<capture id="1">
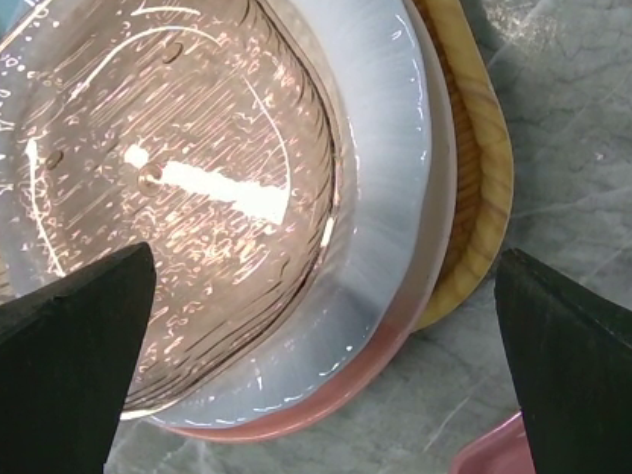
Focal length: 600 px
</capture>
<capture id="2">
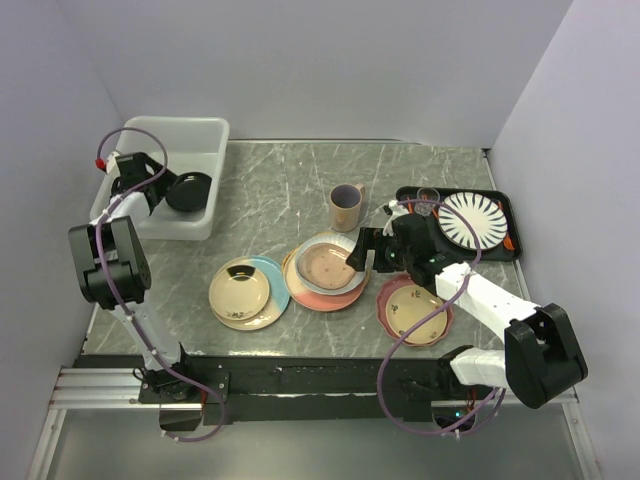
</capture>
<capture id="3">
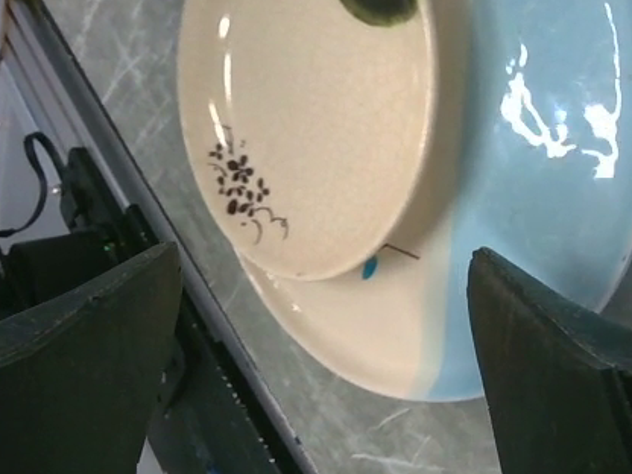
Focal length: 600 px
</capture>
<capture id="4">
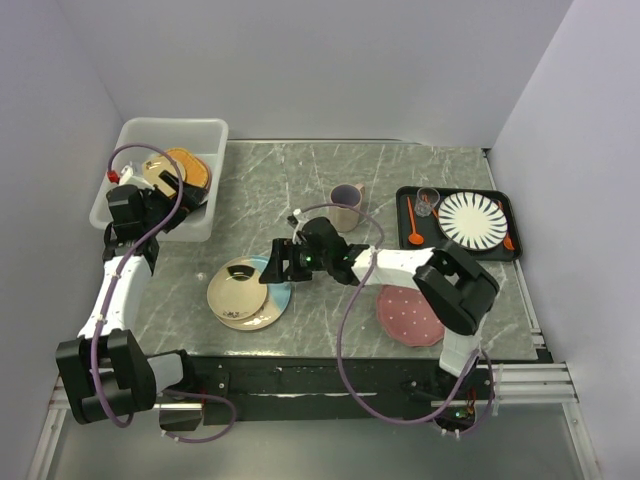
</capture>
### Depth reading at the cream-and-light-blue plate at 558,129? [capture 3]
Approx. 161 millimeters

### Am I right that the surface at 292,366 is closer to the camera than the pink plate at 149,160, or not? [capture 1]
Yep

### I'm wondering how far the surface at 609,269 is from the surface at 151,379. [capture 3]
Approx. 116 millimeters

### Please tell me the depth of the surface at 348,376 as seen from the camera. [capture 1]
Approx. 200 millimeters

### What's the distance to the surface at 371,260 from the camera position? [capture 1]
Approx. 163 millimeters

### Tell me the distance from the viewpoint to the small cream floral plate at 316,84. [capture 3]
Approx. 231 millimeters

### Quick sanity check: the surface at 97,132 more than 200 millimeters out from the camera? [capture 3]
Yep

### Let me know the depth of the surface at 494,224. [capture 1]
Approx. 189 millimeters

